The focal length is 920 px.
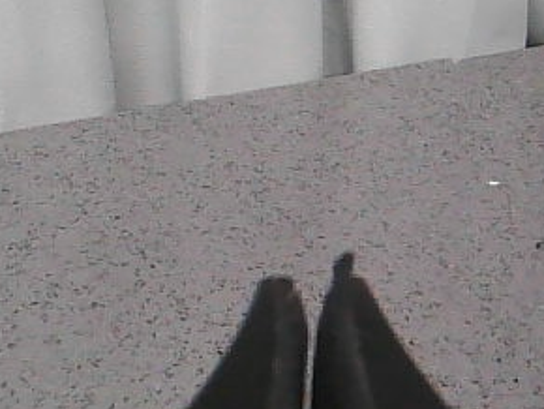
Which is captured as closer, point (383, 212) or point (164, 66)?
point (383, 212)

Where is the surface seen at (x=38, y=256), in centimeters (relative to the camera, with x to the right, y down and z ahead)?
(-10.9, 2.3, 44.8)

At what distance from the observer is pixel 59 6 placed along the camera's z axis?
0.48 metres

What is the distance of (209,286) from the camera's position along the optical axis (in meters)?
0.44

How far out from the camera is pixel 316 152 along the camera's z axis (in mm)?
520

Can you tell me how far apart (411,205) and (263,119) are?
0.11 metres

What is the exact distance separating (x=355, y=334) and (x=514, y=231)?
0.40 metres

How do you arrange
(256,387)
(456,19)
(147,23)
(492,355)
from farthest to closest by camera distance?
1. (456,19)
2. (147,23)
3. (492,355)
4. (256,387)

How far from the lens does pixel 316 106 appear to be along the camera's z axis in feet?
1.83

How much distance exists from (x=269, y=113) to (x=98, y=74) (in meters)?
0.10

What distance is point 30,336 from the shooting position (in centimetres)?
41.2

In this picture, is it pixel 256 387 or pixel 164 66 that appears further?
pixel 164 66

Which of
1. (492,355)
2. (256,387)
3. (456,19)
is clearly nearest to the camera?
(256,387)

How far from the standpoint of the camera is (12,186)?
19.11 inches

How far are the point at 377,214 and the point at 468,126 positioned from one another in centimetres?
10.4

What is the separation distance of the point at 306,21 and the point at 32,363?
264 mm

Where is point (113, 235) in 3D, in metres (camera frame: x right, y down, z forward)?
(-0.077, 0.014, 0.461)

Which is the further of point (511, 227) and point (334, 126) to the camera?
point (334, 126)

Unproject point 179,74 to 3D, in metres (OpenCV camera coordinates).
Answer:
(-0.056, -0.079, 0.557)

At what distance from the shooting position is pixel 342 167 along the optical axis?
50.9 centimetres

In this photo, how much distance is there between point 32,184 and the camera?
1.599 feet

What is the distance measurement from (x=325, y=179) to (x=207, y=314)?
0.374ft

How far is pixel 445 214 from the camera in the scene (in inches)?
18.99
